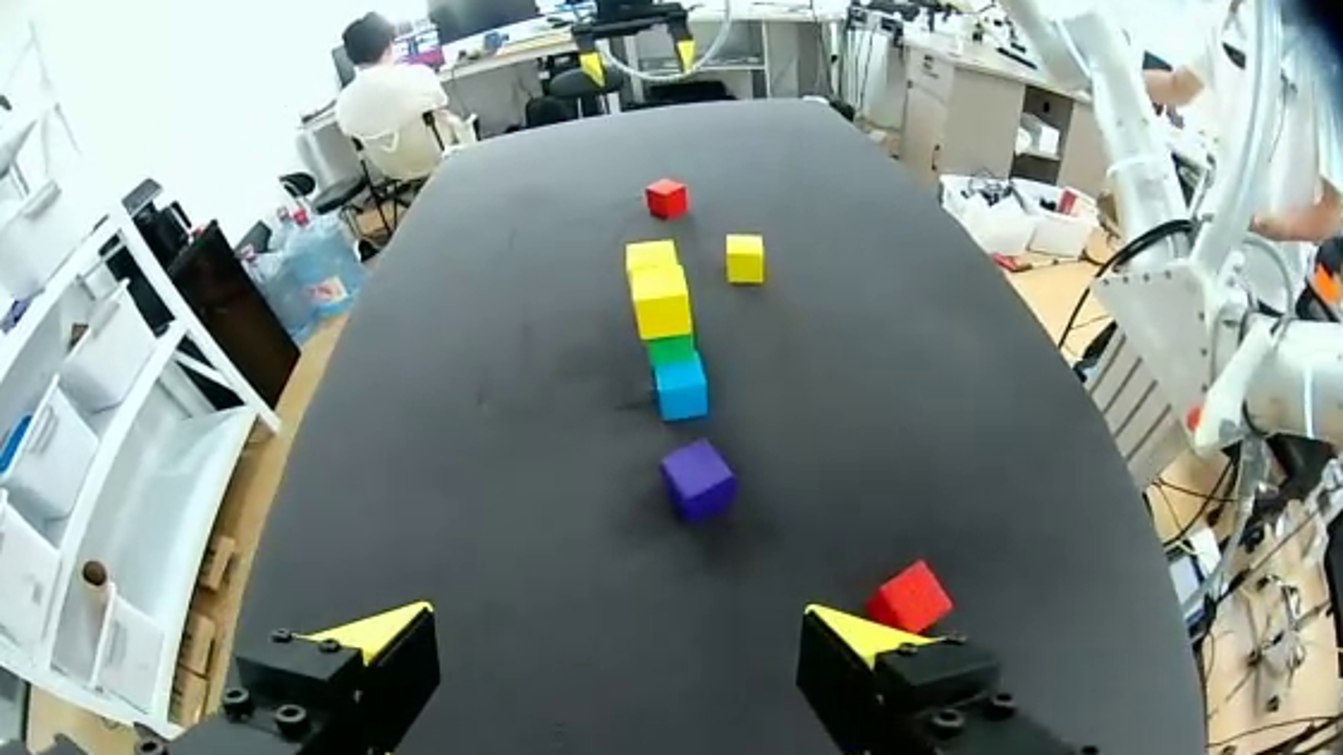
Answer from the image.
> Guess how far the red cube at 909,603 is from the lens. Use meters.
0.203m
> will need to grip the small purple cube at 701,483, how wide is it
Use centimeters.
3.4cm
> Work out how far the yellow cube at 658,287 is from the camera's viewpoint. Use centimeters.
27.6cm
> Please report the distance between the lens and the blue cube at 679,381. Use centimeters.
31.0cm
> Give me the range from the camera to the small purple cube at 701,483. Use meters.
0.264m
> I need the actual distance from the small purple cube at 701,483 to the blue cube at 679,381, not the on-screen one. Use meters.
0.074m
